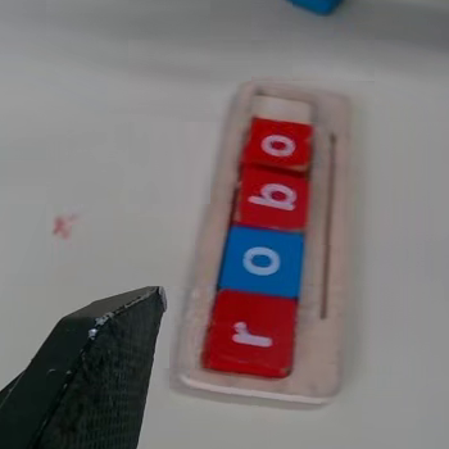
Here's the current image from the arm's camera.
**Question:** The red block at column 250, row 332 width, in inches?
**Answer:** 1.2in

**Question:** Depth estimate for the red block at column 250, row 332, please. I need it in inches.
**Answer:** 7.4in

